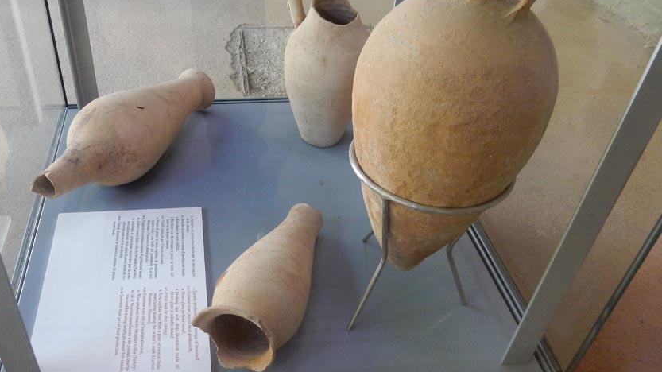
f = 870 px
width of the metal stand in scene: 22.7 centimetres
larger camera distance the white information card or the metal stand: the white information card
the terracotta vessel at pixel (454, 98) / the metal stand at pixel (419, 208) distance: 14.8 centimetres
